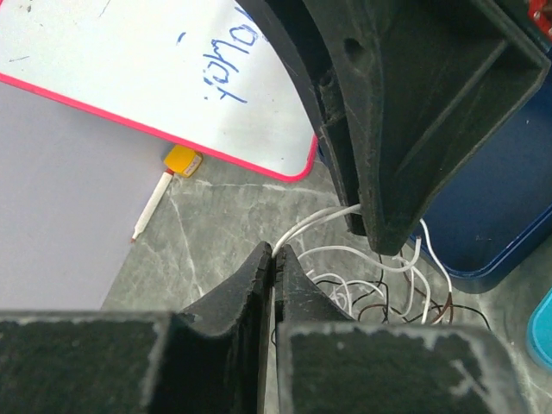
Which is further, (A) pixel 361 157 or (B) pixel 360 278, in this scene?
(B) pixel 360 278

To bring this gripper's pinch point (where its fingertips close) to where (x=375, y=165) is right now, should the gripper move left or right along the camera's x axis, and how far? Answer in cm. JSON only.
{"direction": "right", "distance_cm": 3.0}

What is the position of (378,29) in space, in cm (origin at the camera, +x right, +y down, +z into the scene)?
(2.4, -4.1, 8.5)

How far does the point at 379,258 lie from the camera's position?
1.082ft

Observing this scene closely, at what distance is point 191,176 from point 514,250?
0.39m

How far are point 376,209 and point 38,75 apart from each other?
1.033 ft

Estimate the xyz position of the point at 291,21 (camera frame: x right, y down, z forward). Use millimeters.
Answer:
(5, -55, 111)

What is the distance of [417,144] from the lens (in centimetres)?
11.6

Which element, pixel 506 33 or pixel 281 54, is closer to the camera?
pixel 506 33

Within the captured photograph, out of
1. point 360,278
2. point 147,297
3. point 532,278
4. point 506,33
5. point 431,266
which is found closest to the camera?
point 506,33

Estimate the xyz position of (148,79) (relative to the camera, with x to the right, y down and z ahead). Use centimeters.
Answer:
(-11.5, -11.5, 34.1)

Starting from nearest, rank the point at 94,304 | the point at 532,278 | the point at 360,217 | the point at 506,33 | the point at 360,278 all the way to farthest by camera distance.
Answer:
the point at 506,33 → the point at 360,217 → the point at 532,278 → the point at 360,278 → the point at 94,304

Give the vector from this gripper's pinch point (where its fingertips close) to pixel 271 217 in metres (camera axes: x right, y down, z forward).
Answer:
(-0.005, -0.007, 0.262)

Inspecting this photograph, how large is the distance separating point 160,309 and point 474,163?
0.37 metres

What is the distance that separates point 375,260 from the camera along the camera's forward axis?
0.33 m

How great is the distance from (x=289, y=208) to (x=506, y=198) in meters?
0.20

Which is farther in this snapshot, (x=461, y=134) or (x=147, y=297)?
(x=147, y=297)

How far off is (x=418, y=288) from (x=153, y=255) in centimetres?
33.1

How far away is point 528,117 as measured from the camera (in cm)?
30.7

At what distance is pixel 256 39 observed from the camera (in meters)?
0.39

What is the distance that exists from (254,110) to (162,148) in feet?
0.66

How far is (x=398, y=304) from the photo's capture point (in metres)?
0.31

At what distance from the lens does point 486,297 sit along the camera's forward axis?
0.28 m

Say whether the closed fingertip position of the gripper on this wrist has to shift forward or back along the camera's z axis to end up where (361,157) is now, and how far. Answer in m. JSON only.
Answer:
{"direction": "back", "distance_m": 0.035}

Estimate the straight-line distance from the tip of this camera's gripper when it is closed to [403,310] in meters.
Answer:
0.20

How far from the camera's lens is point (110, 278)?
1.655ft

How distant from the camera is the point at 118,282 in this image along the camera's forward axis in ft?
1.64
